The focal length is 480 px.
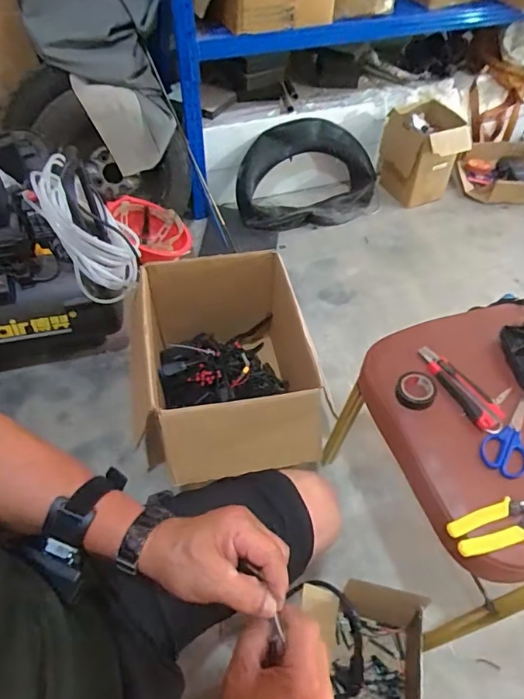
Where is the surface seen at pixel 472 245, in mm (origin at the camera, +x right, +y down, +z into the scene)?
(700, -345, 1596)

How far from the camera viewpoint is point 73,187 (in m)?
1.08

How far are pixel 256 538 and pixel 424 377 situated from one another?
0.40 m

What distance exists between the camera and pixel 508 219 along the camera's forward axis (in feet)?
5.44

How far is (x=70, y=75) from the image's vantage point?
1.29 metres

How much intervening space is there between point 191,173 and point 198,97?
0.22m

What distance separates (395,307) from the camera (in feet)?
4.75

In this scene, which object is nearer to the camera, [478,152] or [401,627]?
[401,627]

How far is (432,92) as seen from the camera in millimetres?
1672

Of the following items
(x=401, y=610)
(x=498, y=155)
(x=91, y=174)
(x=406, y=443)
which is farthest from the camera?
(x=498, y=155)

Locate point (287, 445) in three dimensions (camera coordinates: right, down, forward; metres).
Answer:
(0.047, 0.180, 0.896)

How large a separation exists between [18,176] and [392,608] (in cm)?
135.0

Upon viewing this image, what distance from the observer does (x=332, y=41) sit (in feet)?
4.64

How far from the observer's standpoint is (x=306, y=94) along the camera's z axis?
1593 mm

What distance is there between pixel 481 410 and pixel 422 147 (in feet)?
3.89

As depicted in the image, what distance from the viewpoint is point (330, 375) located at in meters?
1.24

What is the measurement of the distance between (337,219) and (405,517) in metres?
1.00

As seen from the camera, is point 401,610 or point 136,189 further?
point 136,189

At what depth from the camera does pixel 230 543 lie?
38.1 cm

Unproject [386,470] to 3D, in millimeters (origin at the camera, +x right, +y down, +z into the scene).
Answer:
(279, 271, 1067)

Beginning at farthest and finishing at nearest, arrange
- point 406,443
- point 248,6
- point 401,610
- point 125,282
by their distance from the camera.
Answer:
point 248,6 > point 125,282 > point 401,610 > point 406,443

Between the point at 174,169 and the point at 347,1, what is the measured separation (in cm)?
65.7
